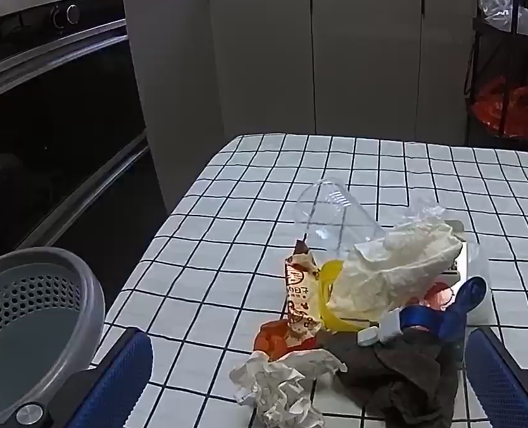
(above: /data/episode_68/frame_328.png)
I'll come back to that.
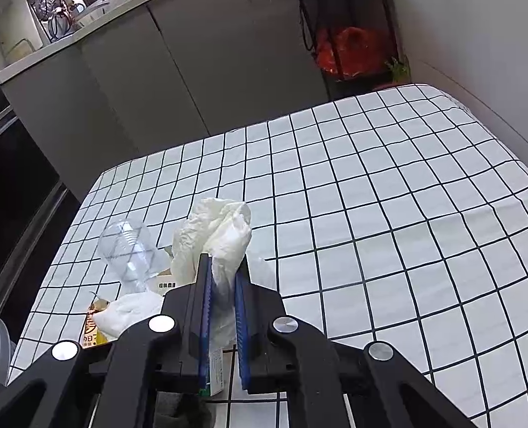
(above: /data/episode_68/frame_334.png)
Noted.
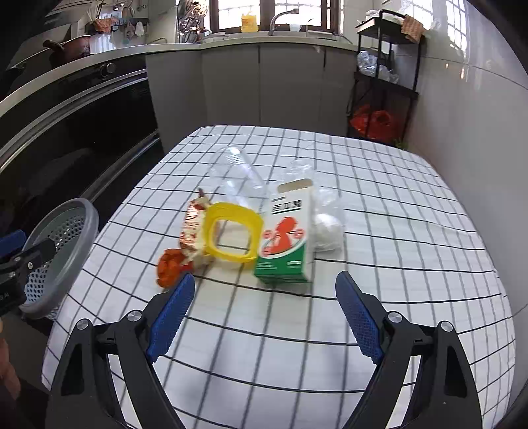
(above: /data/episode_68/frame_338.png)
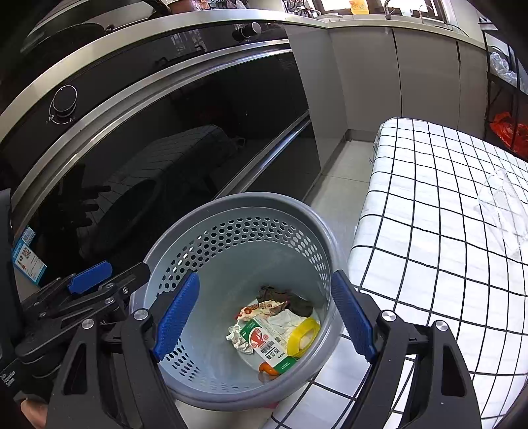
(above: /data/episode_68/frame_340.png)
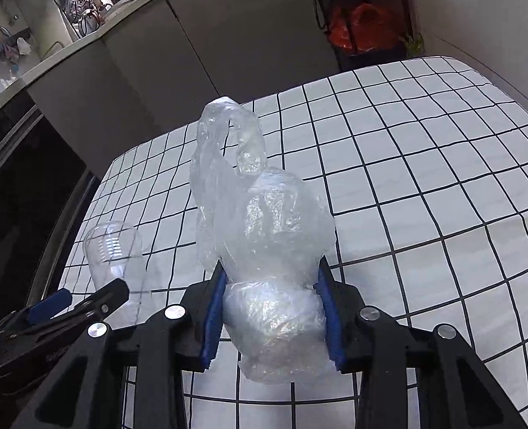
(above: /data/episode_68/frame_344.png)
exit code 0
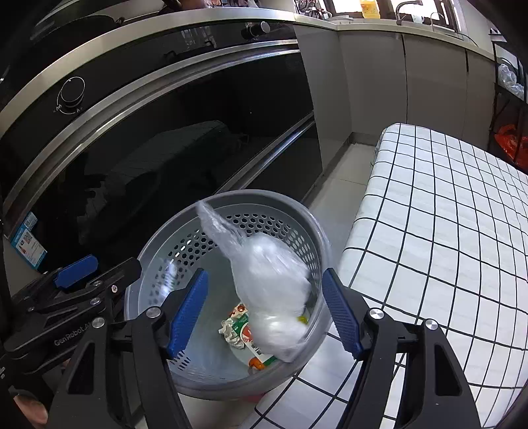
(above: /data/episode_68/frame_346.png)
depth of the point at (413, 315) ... 13.7 cm
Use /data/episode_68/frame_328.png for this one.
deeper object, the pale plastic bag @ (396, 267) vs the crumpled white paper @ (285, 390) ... The pale plastic bag
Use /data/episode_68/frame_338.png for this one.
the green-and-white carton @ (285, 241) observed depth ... 19.0 cm
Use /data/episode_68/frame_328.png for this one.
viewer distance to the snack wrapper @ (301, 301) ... 30.9 cm
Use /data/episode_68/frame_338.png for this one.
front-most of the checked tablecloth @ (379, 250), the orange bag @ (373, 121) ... The checked tablecloth
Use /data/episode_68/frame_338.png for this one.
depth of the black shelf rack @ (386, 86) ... 54.4 cm
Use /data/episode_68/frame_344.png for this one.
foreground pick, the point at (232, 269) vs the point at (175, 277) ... The point at (232, 269)
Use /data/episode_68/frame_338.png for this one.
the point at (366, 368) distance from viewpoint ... 13.4 cm
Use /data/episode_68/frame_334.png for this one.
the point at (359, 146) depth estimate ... 39.5 cm
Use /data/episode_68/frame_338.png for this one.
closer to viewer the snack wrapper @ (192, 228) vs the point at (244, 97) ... The snack wrapper @ (192, 228)
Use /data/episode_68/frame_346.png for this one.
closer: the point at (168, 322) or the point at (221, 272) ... The point at (168, 322)
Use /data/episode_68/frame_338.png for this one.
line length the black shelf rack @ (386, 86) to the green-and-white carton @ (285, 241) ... 79.7 cm
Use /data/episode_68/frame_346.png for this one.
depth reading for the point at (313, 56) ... 56.6 cm
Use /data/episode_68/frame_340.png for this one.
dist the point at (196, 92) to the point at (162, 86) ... 7.4 cm
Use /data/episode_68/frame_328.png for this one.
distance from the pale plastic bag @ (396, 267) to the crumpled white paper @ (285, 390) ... 12.3 cm
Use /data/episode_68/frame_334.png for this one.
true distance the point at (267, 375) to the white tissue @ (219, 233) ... 7.5 cm
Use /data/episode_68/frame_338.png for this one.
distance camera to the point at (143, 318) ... 6.5 cm
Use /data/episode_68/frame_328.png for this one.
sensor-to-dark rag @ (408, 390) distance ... 21.5 cm
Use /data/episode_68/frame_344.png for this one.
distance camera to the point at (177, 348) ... 7.0 cm
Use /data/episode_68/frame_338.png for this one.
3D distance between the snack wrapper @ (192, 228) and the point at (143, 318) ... 15.9 cm
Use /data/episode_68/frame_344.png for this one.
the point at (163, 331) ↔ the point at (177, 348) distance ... 0.7 cm
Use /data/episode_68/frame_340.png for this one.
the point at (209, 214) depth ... 29.7 cm
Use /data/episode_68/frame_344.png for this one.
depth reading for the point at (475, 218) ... 15.3 cm
